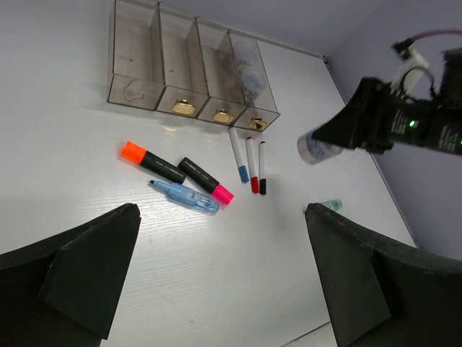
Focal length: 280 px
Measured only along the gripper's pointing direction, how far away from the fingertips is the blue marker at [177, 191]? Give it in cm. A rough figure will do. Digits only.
17
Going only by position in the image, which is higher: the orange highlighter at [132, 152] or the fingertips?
the orange highlighter at [132, 152]
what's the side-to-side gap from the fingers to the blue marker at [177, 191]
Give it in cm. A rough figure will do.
8 to the left
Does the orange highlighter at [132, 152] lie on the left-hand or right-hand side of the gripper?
left
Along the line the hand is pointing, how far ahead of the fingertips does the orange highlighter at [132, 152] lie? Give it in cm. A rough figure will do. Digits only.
21
